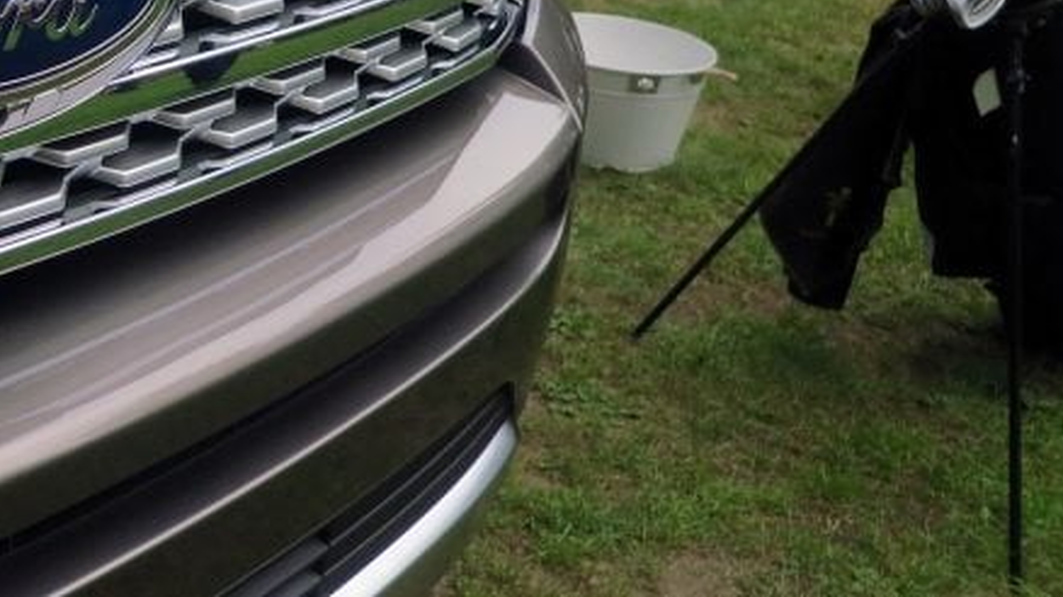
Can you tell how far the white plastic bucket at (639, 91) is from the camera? 4.75 m
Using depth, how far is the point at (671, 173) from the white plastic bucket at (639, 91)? 0.32 m
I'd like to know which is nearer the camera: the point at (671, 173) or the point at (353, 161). the point at (353, 161)
